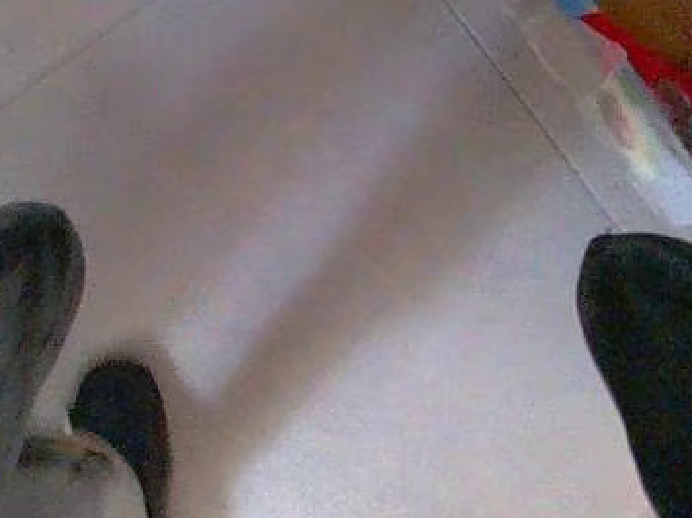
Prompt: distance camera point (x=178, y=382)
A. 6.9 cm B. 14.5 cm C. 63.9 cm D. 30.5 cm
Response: C

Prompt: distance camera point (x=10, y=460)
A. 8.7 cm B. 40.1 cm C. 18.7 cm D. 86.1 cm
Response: A

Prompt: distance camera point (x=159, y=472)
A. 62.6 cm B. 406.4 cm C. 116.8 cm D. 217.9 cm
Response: A

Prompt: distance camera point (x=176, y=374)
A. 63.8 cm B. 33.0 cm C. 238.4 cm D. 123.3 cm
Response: A

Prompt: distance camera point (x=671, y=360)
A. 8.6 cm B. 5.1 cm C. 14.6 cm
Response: A

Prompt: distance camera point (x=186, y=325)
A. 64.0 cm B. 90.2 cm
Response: A

